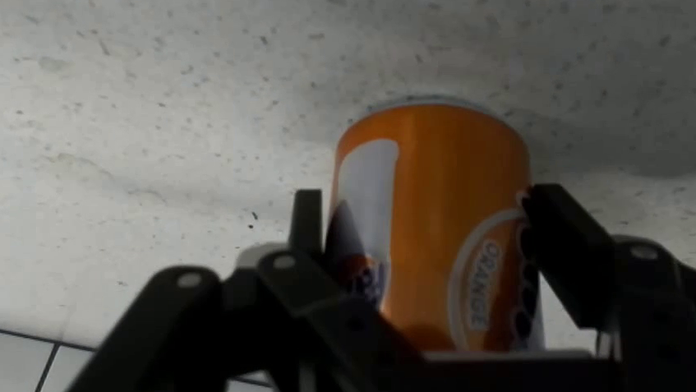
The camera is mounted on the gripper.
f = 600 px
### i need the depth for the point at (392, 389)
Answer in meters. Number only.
0.082

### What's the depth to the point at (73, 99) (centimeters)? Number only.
18.4

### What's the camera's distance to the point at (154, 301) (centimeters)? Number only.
10.9

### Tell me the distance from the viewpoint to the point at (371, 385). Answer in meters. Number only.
0.084

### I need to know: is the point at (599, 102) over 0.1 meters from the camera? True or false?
true

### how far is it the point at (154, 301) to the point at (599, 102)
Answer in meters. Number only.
0.109

